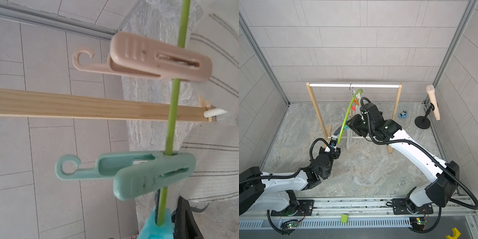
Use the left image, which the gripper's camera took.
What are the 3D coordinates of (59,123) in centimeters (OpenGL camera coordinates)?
(-19.1, -1.7, -69.2)

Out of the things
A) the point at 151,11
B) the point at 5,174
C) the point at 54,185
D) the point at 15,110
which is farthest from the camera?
the point at 54,185

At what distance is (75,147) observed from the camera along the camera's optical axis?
699 mm

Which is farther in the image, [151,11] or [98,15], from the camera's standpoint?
[98,15]

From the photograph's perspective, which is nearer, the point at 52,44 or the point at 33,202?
the point at 33,202

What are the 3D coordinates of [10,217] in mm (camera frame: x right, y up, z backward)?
(-302, -265, -600)

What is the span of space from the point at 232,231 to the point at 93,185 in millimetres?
475

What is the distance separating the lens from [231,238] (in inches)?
13.53

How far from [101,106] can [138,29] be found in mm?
439

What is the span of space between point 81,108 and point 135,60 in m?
0.18

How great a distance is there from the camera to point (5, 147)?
62.5cm

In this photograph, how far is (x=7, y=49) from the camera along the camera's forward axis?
0.66 metres

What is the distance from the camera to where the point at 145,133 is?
2.015 ft

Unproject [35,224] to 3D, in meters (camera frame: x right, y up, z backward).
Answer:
(-0.245, -0.297, -0.617)

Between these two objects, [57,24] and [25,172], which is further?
[57,24]

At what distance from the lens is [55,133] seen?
2.240ft

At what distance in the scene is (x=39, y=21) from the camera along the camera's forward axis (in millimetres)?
693

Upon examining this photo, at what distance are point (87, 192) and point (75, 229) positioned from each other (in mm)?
113

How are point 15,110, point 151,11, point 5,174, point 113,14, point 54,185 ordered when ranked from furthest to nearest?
1. point 113,14
2. point 54,185
3. point 5,174
4. point 151,11
5. point 15,110

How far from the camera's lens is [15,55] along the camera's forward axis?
2.191 ft

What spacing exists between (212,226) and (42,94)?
40.5cm

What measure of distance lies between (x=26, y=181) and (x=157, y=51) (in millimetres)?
641

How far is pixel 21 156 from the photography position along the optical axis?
2.087 ft
